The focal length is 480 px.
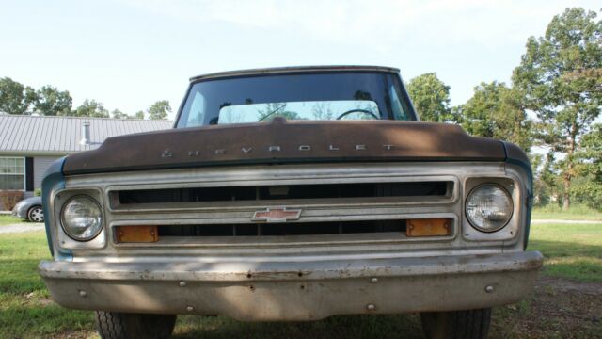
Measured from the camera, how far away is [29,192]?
70.6 feet

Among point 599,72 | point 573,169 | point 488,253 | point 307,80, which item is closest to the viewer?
point 488,253

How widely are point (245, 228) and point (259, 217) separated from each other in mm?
172

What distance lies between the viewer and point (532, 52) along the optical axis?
4038 centimetres

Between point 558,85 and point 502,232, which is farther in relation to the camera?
point 558,85

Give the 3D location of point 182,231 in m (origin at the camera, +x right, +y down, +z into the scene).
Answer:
(-0.56, 0.29, 2.30)

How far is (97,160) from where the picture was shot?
2.21 metres

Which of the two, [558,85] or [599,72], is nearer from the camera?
[599,72]

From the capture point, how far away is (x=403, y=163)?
6.81 ft

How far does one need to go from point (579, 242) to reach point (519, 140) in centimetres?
3028

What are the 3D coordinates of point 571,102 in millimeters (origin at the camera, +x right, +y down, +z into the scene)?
(20455, -5087, 36344)

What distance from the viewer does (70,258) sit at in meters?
2.26

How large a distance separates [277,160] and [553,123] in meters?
39.7

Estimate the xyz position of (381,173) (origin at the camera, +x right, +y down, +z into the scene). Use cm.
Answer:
(35, 2, 206)

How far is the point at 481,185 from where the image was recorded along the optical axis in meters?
2.11

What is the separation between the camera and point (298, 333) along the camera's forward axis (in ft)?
10.8

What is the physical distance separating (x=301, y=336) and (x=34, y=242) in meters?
7.20

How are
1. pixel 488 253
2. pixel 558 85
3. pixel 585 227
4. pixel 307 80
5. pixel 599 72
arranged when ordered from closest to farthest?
pixel 488 253, pixel 307 80, pixel 585 227, pixel 599 72, pixel 558 85

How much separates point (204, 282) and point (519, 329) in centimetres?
246

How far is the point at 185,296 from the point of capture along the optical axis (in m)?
2.04

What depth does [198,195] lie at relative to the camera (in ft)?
7.51

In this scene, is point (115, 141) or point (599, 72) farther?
point (599, 72)

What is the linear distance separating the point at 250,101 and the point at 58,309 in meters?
2.34
